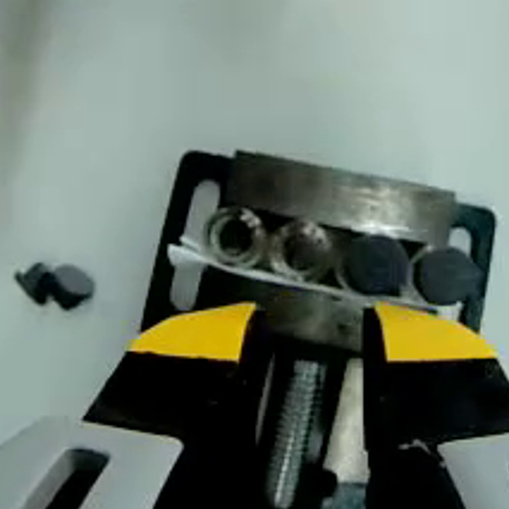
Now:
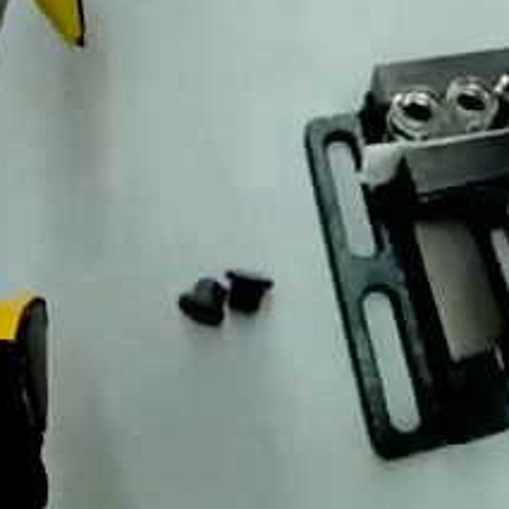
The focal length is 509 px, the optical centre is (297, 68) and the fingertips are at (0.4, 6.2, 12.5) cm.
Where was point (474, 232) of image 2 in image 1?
[261, 355]
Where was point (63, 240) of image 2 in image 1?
out of view
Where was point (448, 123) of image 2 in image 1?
[264, 264]
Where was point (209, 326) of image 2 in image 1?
[34, 302]
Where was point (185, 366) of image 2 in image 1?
[3, 330]
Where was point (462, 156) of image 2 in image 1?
[264, 299]
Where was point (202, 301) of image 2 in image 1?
[31, 282]
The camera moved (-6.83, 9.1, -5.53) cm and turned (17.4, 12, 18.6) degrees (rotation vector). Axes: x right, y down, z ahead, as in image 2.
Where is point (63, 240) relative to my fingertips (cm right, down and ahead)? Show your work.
Same point in image 1: out of view, so can't triangulate
Estimated depth ≈ 20.2 cm
Right of the camera ≈ -10.5 cm
Down from the camera ≈ 7.7 cm
Offset = (right, down, depth) − fingertips = (-10.5, 7.7, 20.2) − (0.4, 6.2, 12.5) = (-10.9, 1.5, 7.7) cm
Would the fingertips close on that exact spot? no
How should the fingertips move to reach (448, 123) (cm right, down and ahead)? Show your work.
Same point in image 1: (264, 264)
Lens distortion: large, but it mostly cancels out here
Corrected for the turn = (264, 264) rotated by (-17.4, -12, -18.6) degrees = (247, 498)
Shift in y = 498 − 123 = 375 px
Pixels from centre = 498 − 68 = 430 px
Depth = (focal length × move down − pixels from centre × move ahead) ÷ shift = (509 × 9.1 − 430 × (-5.53)) ÷ 375 = (4631.9 − (-2377.9)) ÷ 375 = 7009.8 ÷ 375 = 18.7 cm
Right of the camera ≈ 5.7 cm
Down from the camera ≈ 2.1 cm
Offset = (right, down, depth) − fingertips = (5.7, 2.1, 18.7) − (0.4, 6.2, 12.5) = (5.3, -4.1, 6.2) cm
Would the fingertips close on that exact spot? no
